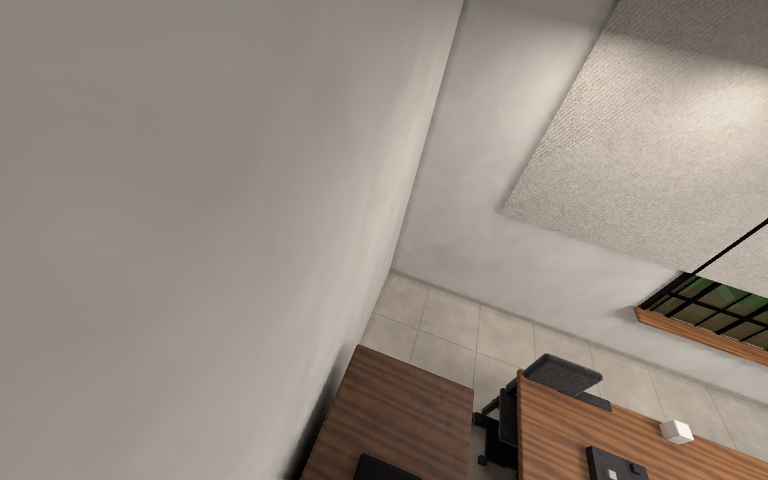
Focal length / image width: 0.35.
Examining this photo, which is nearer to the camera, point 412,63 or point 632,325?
point 412,63

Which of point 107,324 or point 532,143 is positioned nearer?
point 107,324

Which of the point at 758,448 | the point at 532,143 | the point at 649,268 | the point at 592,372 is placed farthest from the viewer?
the point at 758,448

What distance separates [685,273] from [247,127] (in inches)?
128.97

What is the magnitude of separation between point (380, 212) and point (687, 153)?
1.986 m

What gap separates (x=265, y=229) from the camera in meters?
0.433

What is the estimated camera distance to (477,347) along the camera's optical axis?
2935 millimetres

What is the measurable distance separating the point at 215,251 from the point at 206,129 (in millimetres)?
139

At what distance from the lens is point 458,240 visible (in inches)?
112.48

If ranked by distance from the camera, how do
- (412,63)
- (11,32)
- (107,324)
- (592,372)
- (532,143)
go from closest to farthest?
1. (11,32)
2. (107,324)
3. (412,63)
4. (592,372)
5. (532,143)

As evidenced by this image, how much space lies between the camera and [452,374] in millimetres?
2697

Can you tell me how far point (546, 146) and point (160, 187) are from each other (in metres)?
2.309

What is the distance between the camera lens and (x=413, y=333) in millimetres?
2929

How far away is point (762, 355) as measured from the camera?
2.495 meters

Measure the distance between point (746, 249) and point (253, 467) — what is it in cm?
321.1

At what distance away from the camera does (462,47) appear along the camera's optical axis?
6.158 feet

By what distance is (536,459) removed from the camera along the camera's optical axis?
1648 millimetres

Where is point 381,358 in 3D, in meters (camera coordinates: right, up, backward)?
(-0.013, -0.638, -1.585)

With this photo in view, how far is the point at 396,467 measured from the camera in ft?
4.060

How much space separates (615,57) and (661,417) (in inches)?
124.16

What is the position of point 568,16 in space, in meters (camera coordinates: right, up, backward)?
(1.028, 1.245, -1.638)

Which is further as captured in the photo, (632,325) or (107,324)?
(632,325)

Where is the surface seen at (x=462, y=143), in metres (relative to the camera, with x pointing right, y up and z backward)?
(0.603, 0.741, -2.258)
